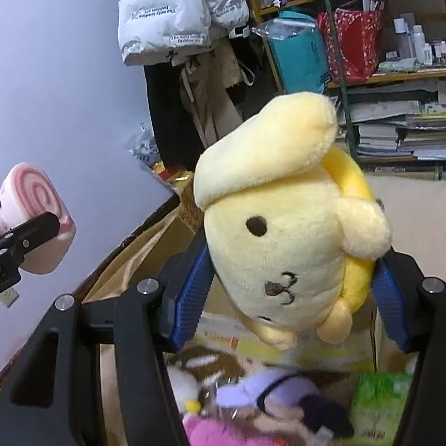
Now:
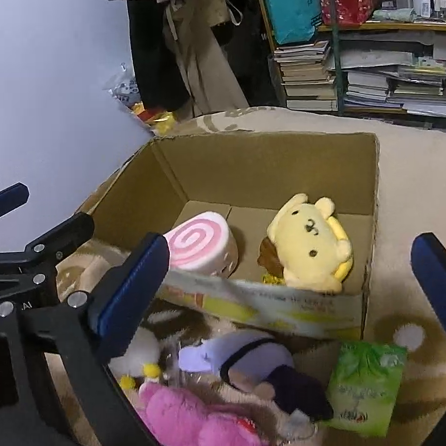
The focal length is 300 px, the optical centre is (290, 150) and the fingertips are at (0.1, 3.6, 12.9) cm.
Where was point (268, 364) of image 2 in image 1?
[297, 393]
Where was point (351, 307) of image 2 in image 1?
[363, 341]
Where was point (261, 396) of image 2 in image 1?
[292, 418]
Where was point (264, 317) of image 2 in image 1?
[291, 356]
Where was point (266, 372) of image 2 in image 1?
[296, 399]
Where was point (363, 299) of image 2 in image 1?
[371, 334]
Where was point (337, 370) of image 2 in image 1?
[357, 397]
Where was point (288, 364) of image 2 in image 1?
[315, 393]
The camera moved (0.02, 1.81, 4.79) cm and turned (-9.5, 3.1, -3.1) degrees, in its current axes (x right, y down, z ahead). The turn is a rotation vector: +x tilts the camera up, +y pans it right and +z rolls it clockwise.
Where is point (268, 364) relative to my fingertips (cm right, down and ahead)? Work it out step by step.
Match in image 1: (297, 393)
Lens distortion: too large to triangulate
Depth by eye: about 16.6 cm
Right of the camera: about -1.5 cm
Down from the camera: about 14.6 cm
From the fingertips = (right, down, depth) - fingertips = (-1.5, 14.6, 16.6) - (0.1, 3.6, 12.9) = (-1.6, 11.0, 3.7) cm
Is that point where the fingertips would close? no
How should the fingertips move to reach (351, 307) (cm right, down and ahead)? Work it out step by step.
Match in image 1: (363, 341)
Lens distortion: too large to triangulate
Depth by eye: about 15.4 cm
Right of the camera: about 3.5 cm
Down from the camera: about 9.0 cm
From the fingertips = (right, down, depth) - fingertips = (3.5, 9.0, 15.4) - (0.1, 3.6, 12.9) = (3.4, 5.4, 2.5) cm
Is that point where the fingertips would close? no
